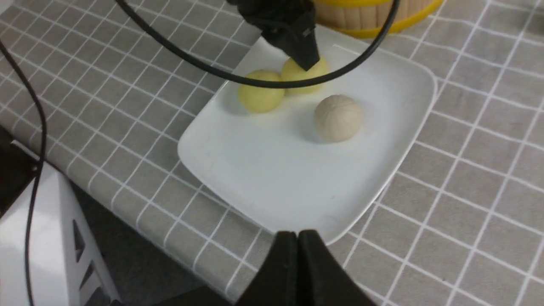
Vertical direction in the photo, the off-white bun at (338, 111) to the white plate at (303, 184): down.
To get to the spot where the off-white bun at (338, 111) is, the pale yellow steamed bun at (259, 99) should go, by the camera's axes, 3.4 inches right, 0.8 inches down and 1.6 inches back.
